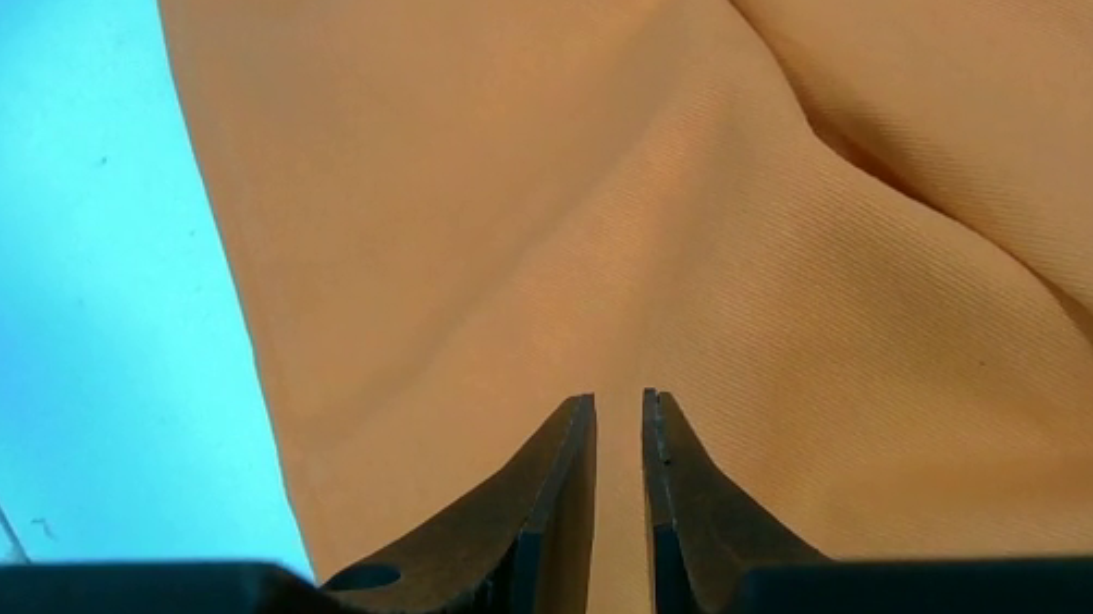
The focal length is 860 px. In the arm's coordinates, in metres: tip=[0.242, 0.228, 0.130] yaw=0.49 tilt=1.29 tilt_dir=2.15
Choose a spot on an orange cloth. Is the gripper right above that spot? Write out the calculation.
Orange cloth: at (885, 116)
Spot straight below the gripper: (733, 503)
Offset right in the image: about 0.051 m
Offset up in the image: about 0.096 m
Image right, in the arm's axes = (cos(yaw), sin(yaw)) = (cos(0.49), sin(0.49)) = (0.882, 0.471)
Image up, in the arm's axes = (-sin(yaw), cos(yaw)) = (-0.471, 0.882)
Move = offset right * image right + offset up * image up = 0.051 * (0.882, 0.471) + 0.096 * (-0.471, 0.882) = (0.000, 0.109) m
Target = tip + move = (0.242, 0.228) + (0.000, 0.109) = (0.242, 0.337) m
Distance to move = sqrt(0.000^2 + 0.109^2) = 0.109 m
Lined up (within 0.02 m)? 0.109 >= 0.02, so no
